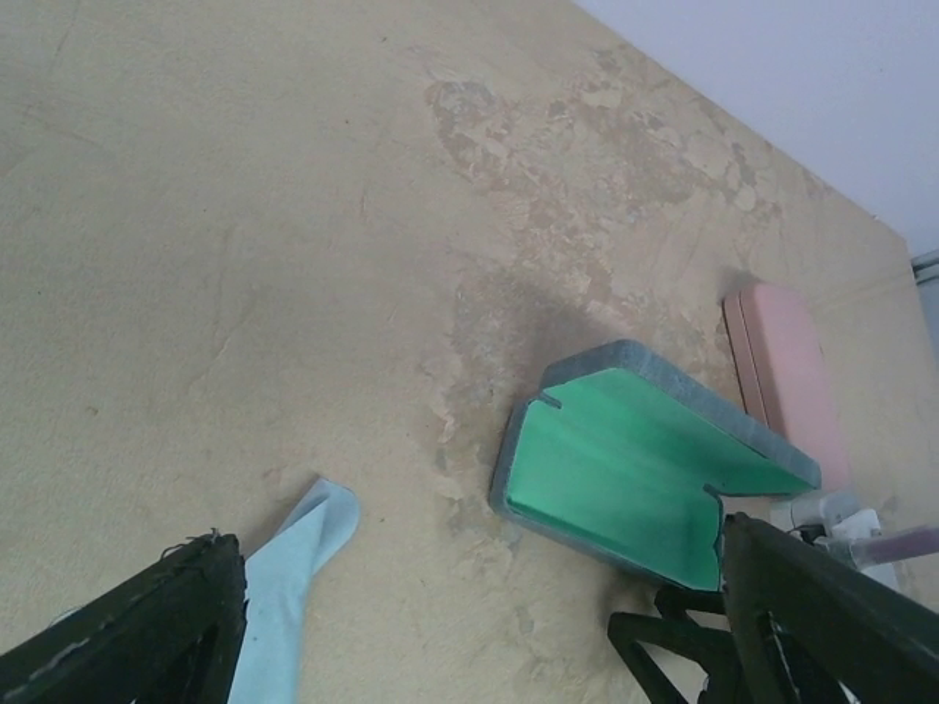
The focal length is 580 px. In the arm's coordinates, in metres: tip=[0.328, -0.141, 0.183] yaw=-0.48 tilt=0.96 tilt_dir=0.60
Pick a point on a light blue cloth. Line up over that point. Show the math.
Light blue cloth: at (320, 524)
Going straight down, the gripper lands at: (251, 566)
Gap right in the picture ≈ 0.024 m
Gap up in the picture ≈ 0.016 m
Picture right, in the arm's axes = (cos(yaw), sin(yaw)) = (cos(-0.48), sin(-0.48)) = (0.887, -0.462)
Picture up, in the arm's axes = (-sin(yaw), cos(yaw)) = (0.462, 0.887)
Move = gap right × picture right + gap up × picture up = 0.024 × (0.887, -0.462) + 0.016 × (0.462, 0.887) = (0.029, 0.003) m
Target = tip + move = (0.328, -0.141) + (0.029, 0.003) = (0.357, -0.138) m
Length of the move = √(0.029² + 0.003²) = 0.029 m
Already lined up (within 0.02 m)? 0.029 ≥ 0.02, so no
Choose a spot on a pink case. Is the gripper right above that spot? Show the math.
Pink case: at (773, 338)
Going straight down, the gripper lands at: (251, 566)
Gap right in the picture ≈ 0.353 m
Gap up in the picture ≈ 0.159 m
Picture right, in the arm's axes = (cos(yaw), sin(yaw)) = (cos(-0.48), sin(-0.48)) = (0.887, -0.462)
Picture up, in the arm's axes = (-sin(yaw), cos(yaw)) = (0.462, 0.887)
Move = gap right × picture right + gap up × picture up = 0.353 × (0.887, -0.462) + 0.159 × (0.462, 0.887) = (0.387, -0.022) m
Target = tip + move = (0.328, -0.141) + (0.387, -0.022) = (0.715, -0.163) m
Length of the move = √(0.387² + (-0.022)²) = 0.388 m
Lined up (within 0.02 m)? 0.388 ≥ 0.02, so no
